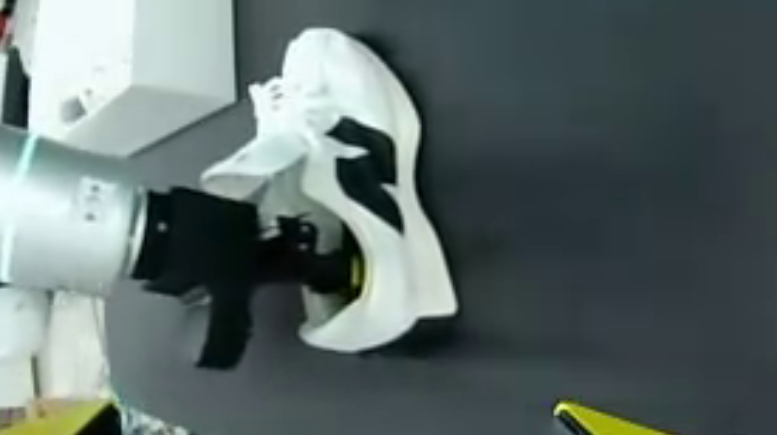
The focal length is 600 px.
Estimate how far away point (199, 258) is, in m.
0.38
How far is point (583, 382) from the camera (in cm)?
38.6
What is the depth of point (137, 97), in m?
0.63
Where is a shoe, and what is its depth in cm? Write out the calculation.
Pixel: (340, 131)
Endpoints: (269, 81), (422, 321)
Apparent size = √((422 − 269)² + (321 − 81)²) = 285 px
True size ≈ 23.3 cm
Distance = focal length × true size ÷ apparent size = 600 × 23.3 ÷ 285 = 49.1 cm
